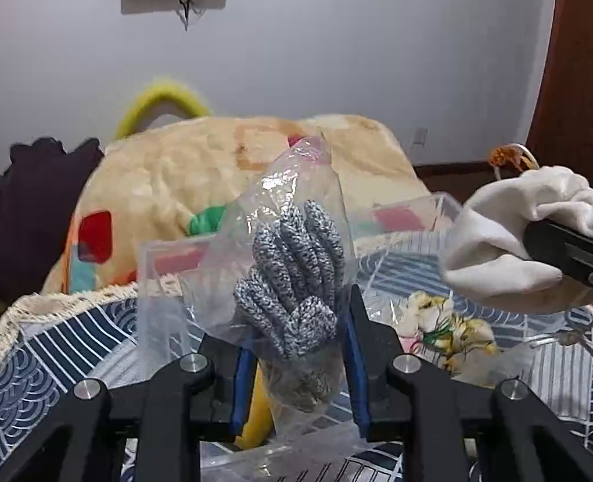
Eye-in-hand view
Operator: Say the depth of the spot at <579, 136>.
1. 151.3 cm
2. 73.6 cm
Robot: 1.
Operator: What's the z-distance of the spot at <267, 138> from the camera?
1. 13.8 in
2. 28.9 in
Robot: 2.
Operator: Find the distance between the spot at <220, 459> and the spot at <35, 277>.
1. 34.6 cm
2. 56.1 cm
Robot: 2.
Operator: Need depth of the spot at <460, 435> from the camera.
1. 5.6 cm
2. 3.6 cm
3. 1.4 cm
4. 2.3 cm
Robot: 1.
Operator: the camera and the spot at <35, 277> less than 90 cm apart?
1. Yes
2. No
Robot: 1.
